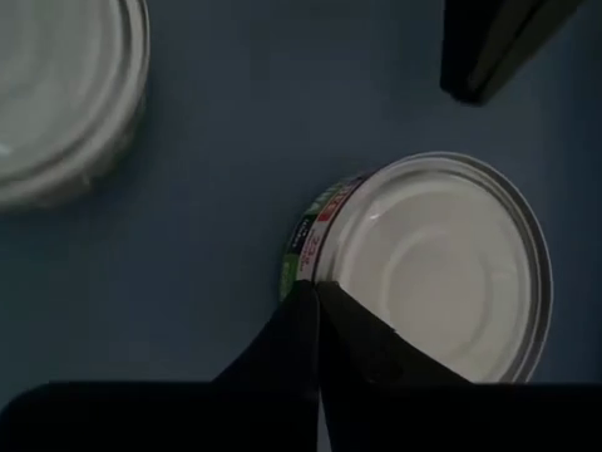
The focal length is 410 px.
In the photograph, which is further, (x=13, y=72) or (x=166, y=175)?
(x=166, y=175)

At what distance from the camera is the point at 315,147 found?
14.6cm

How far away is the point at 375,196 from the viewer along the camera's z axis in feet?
0.37

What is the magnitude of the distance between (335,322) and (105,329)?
7.9cm

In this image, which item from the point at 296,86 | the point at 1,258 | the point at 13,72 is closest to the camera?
the point at 13,72

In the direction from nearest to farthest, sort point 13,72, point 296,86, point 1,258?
point 13,72
point 1,258
point 296,86

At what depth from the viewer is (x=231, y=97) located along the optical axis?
0.14 metres

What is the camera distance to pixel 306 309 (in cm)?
8.5

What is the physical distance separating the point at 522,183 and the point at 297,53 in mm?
109

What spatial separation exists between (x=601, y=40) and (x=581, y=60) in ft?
0.05

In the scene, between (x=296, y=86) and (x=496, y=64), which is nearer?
(x=496, y=64)

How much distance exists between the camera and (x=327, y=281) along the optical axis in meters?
0.11

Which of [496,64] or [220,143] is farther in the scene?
[220,143]

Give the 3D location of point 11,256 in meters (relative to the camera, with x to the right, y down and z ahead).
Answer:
(-0.084, 0.009, 0.112)

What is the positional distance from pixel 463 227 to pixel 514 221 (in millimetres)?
20

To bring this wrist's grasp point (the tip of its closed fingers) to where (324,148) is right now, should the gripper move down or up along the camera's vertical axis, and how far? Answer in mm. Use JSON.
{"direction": "up", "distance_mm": 47}

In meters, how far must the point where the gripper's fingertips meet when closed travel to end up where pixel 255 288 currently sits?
0.03

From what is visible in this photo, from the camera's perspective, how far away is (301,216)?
0.14m

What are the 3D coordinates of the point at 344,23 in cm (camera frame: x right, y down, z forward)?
(1.6, -7.5, 15.2)

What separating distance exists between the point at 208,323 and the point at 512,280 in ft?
0.32

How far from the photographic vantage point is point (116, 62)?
0.09 metres

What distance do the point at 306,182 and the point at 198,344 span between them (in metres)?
0.07

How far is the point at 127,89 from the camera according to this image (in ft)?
0.31

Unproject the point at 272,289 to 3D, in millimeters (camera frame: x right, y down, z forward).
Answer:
(-10, 22, 139)

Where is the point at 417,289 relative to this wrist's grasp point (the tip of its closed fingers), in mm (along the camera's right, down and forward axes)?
(30, -1, 9)

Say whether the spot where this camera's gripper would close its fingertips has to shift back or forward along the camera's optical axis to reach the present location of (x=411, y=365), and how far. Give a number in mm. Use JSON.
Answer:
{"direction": "back", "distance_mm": 46}

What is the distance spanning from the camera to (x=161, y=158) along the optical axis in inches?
5.03
